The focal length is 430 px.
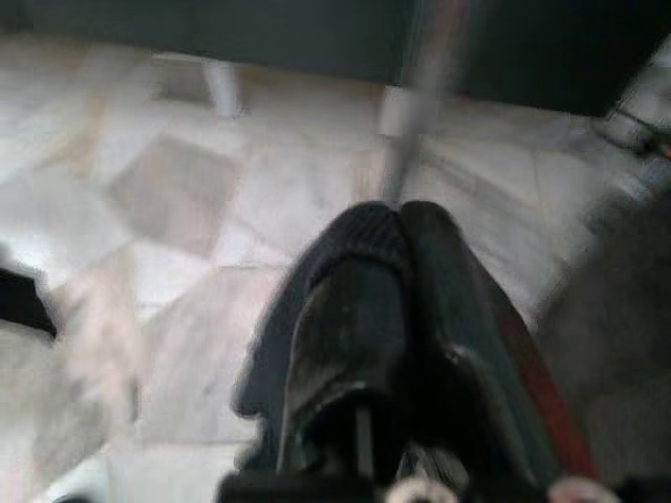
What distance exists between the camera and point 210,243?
863 mm

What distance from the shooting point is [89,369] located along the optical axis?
2.398 ft

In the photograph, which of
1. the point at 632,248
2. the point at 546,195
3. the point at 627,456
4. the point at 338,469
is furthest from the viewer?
the point at 546,195

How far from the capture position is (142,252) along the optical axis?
2.784 feet

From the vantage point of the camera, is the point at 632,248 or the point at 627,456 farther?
the point at 632,248

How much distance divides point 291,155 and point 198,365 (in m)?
0.496

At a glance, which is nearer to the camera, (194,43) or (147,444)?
(147,444)

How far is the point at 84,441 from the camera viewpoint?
2.214ft

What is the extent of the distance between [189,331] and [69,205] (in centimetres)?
39.7

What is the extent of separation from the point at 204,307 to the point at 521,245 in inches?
25.34

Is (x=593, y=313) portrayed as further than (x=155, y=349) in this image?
No

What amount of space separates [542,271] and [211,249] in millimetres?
666

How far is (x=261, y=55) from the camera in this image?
31.39 inches

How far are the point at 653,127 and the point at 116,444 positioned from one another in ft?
4.263

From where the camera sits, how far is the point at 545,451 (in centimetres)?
7.2

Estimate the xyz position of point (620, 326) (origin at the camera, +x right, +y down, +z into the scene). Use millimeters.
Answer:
(345, 97, 516)

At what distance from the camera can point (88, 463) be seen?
66.0 centimetres

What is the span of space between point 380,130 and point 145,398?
2.465ft

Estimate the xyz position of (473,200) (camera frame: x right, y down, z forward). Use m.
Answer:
(0.300, -0.101, 0.931)

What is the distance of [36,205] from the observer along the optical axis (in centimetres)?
88.9

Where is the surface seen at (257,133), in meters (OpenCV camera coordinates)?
(-0.185, -0.267, 1.005)

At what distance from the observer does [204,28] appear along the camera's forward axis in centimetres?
78.2

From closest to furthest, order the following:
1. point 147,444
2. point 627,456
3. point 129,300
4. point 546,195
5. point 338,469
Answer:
point 338,469
point 627,456
point 147,444
point 129,300
point 546,195
